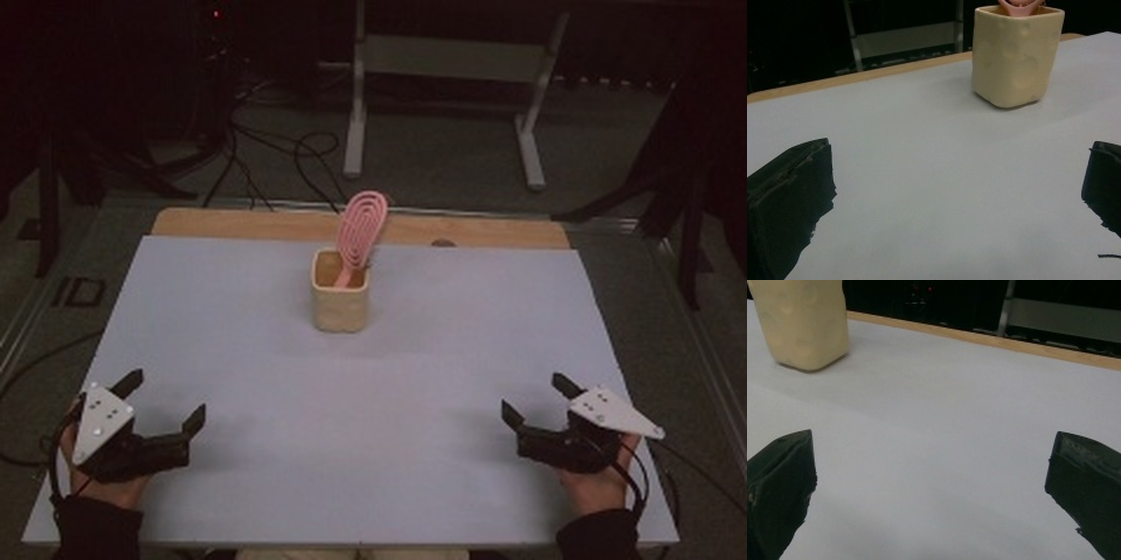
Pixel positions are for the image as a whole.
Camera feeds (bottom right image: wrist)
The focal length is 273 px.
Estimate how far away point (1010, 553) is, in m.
0.161
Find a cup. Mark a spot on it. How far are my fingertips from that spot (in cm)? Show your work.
Where the fingertips would meet: at (924, 445), depth ≈ 11.2 cm
Cup: at (804, 321), depth ≈ 29.0 cm
Ahead = object depth − fingertip depth = 29.0 − 11.2 = 17.8 cm
Right of the fingertips ≈ -11.5 cm
Down from the fingertips ≈ -12.2 cm
Straight-line distance = √(ahead² + right² + down²) = √(17.8² + (-11.5)² + (-12.2)²) = 24.5 cm
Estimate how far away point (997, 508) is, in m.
0.185
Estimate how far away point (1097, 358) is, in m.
0.375
